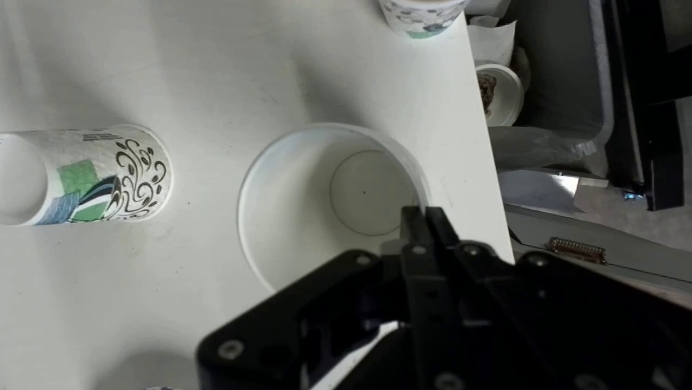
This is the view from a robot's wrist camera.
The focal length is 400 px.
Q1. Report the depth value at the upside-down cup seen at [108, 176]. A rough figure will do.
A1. Looks like 29 cm.

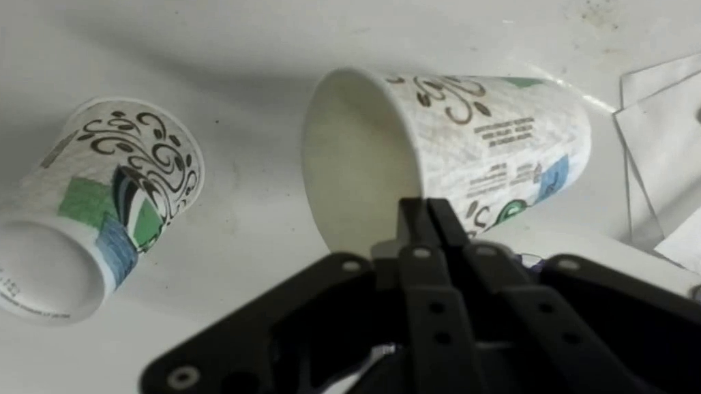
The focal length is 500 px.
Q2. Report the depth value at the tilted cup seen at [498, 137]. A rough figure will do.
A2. Looks like 20 cm.

